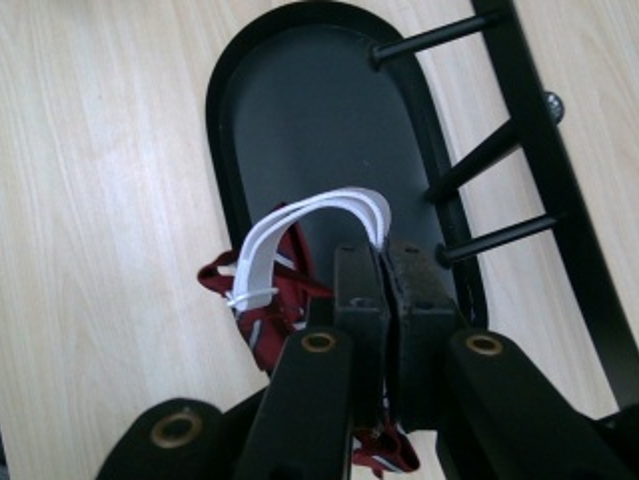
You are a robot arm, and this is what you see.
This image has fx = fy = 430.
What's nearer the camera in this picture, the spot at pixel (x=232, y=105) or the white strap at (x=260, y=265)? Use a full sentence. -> Between the spot at pixel (x=232, y=105) and the white strap at (x=260, y=265), the one closer to the camera is the white strap at (x=260, y=265).
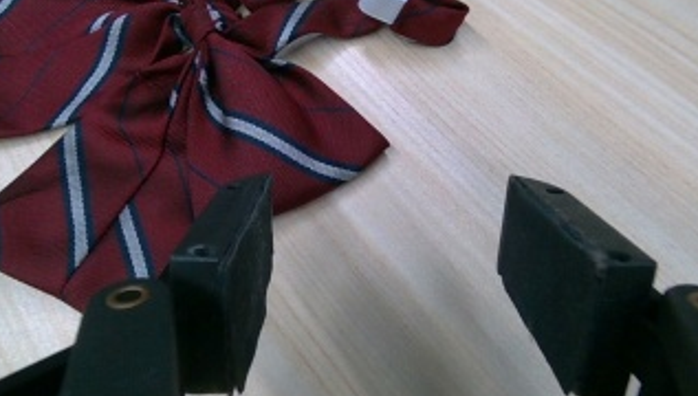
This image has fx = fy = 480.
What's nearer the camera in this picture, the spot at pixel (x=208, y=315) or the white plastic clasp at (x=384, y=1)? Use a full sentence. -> Between the spot at pixel (x=208, y=315) and the white plastic clasp at (x=384, y=1), the one closer to the camera is the spot at pixel (x=208, y=315).
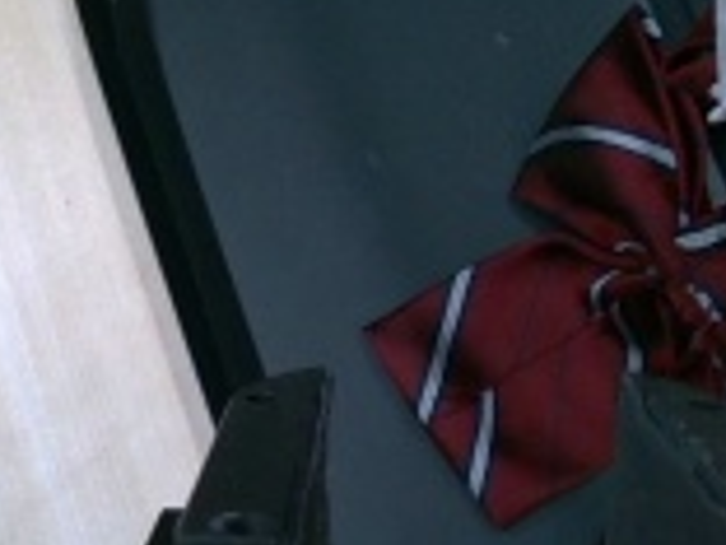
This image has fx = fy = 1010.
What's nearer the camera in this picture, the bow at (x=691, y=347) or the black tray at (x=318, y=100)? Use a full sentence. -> Between the bow at (x=691, y=347) and the black tray at (x=318, y=100), the one closer to the camera is the bow.
